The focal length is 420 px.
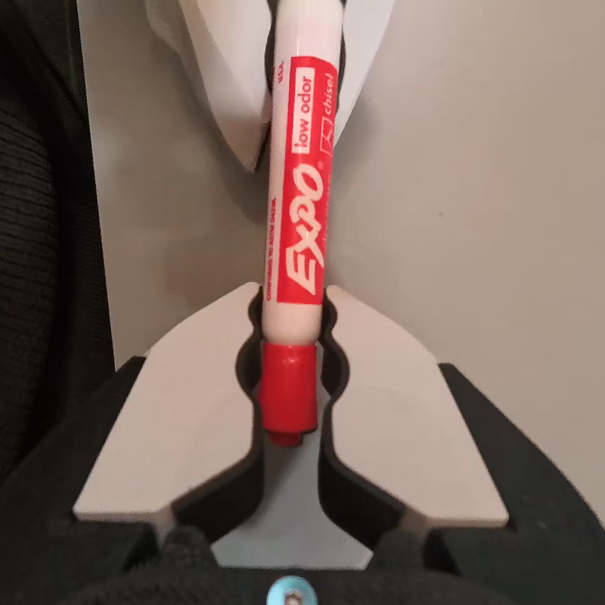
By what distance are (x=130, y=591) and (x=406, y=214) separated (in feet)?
0.53

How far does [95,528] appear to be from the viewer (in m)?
0.06

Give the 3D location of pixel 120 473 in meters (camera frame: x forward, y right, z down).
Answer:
(0.068, -0.030, 0.028)

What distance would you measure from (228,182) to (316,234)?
8.5cm

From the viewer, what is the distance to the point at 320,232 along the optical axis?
0.12 meters

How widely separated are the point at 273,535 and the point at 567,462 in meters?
0.12

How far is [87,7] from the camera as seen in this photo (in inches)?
7.59

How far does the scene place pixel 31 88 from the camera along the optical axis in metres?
0.25

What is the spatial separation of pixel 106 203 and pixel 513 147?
6.95 inches

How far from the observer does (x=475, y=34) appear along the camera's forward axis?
185 mm

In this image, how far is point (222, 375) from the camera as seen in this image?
0.296 ft

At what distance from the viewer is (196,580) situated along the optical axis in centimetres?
5.1

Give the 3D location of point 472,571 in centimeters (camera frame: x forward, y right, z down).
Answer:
(5.7, 2.3, 3.7)

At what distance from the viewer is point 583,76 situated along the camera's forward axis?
0.596 ft

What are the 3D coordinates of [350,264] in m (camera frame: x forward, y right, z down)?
(0.178, 0.020, -0.015)

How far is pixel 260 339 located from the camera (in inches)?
4.67
